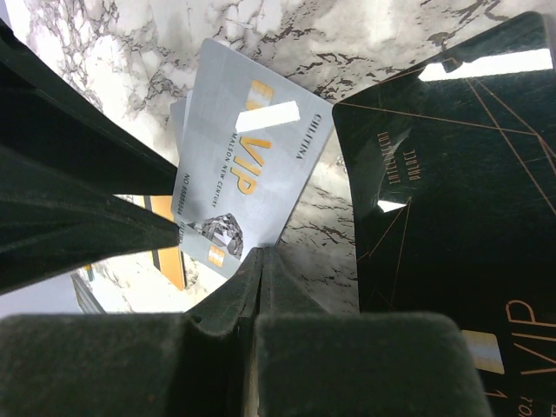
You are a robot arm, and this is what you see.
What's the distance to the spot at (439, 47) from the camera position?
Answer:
About 0.082 m from the camera.
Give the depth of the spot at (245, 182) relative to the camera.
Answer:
Roughly 0.140 m.
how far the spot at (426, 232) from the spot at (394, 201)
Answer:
The distance is about 0.012 m.
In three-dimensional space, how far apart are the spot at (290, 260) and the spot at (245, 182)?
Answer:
About 0.038 m, straight-line.
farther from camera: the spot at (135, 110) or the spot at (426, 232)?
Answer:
the spot at (135, 110)
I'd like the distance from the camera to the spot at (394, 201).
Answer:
Roughly 0.097 m from the viewpoint.
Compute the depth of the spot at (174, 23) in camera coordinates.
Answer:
Approximately 0.166 m.
